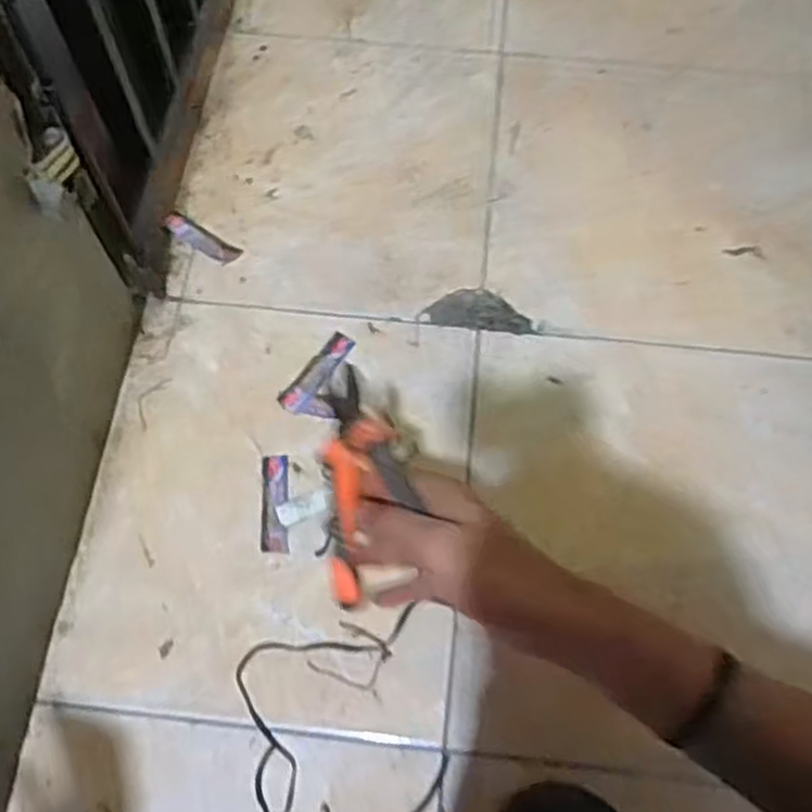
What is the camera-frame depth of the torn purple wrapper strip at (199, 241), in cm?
85.3
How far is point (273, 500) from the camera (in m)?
0.723
